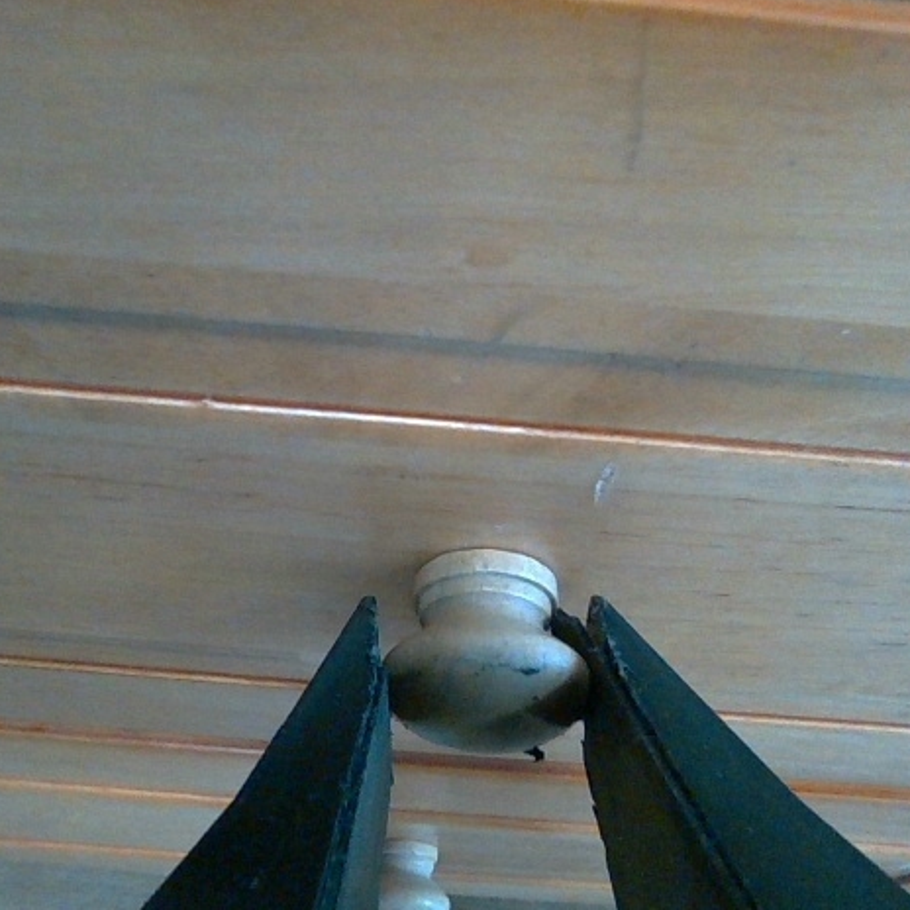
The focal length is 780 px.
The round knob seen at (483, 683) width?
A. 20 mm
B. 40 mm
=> A
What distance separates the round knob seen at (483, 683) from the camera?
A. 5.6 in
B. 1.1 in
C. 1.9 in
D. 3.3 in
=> D
